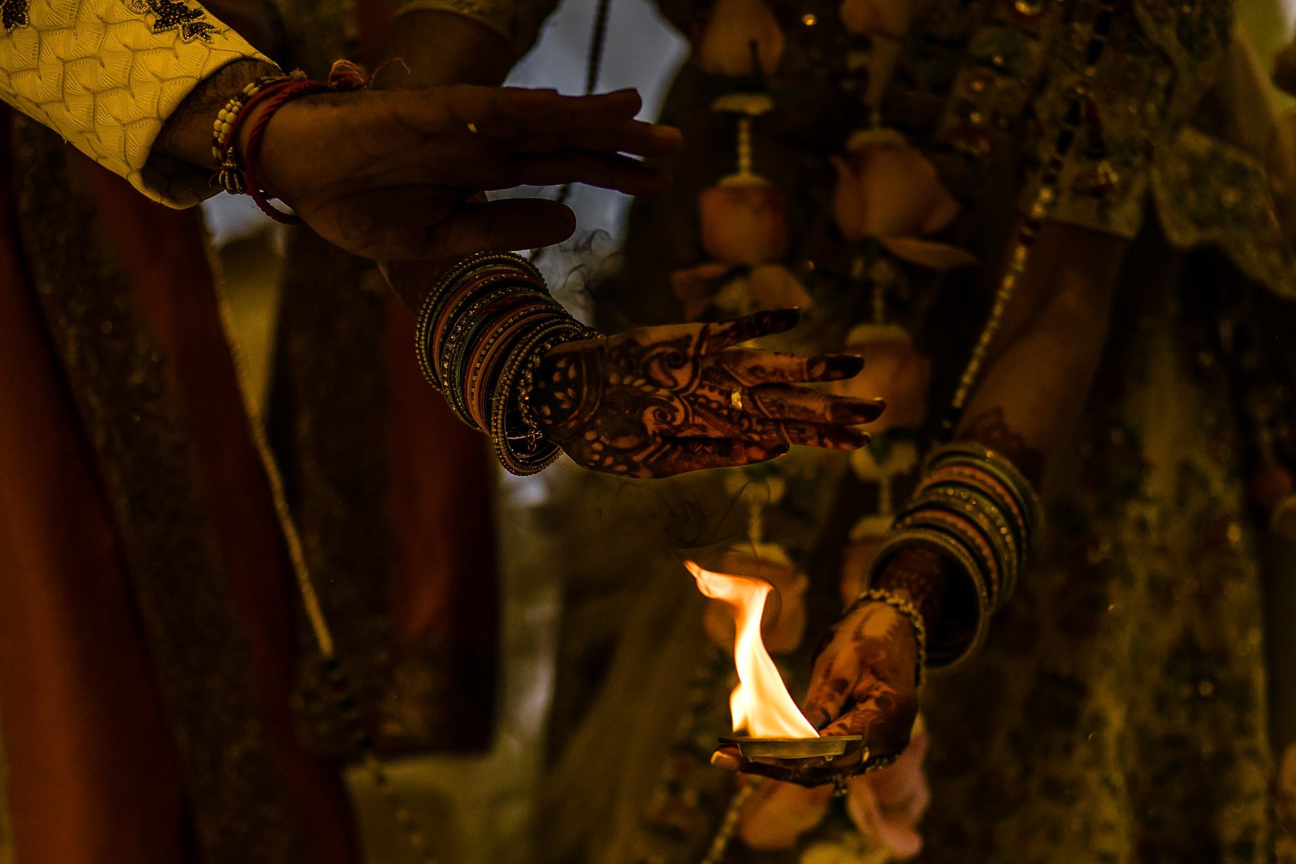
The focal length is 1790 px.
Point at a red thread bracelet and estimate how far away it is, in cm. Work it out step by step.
Pixel: (268, 109)
Opposite edges: (246, 191), (340, 60)
Span in pixels = sqrt((340 - 246)^2 + (191 - 60)^2) = 161 px
Real span: about 6.9 cm
Depth = focal length * real span / span in pixels = 1790 * 6.9 / 161 = 76.7 cm
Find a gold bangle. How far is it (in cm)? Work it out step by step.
Pixel: (958, 561)
Opposite edges: (906, 528), (977, 649)
Span in pixels = sqrt((977 - 906)^2 + (649 - 528)^2) = 140 px
Real span: about 6.4 cm
Depth = focal length * real span / span in pixels = 1790 * 6.4 / 140 = 81.8 cm
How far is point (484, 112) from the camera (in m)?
0.718
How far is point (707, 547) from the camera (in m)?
0.792
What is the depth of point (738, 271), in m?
0.952
